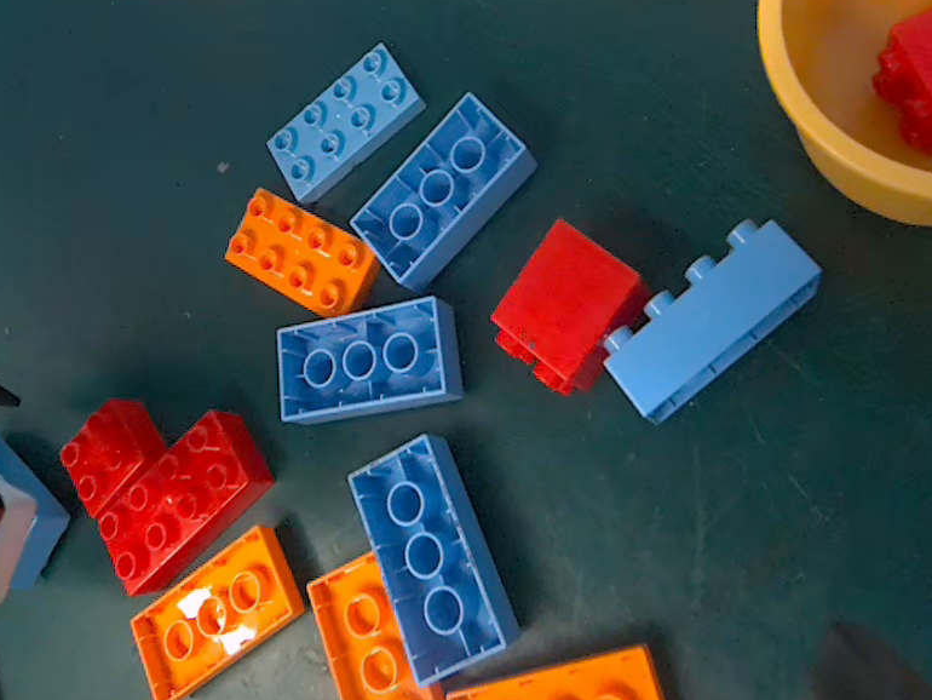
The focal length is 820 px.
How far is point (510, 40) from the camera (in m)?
0.330
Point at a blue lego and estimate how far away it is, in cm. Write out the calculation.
Pixel: (700, 330)
Opposite edges: (623, 390), (794, 244)
Size in the image = sqrt((794 - 623)**2 + (390 - 244)**2) = 225 px
Actual size ~ 6.3 cm
Depth = focal length * actual size / size in the image = 820 * 6.3 / 225 = 23.0 cm
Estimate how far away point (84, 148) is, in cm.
41.0
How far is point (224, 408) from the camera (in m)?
0.337
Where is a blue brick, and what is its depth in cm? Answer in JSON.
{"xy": [441, 581], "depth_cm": 26.9}
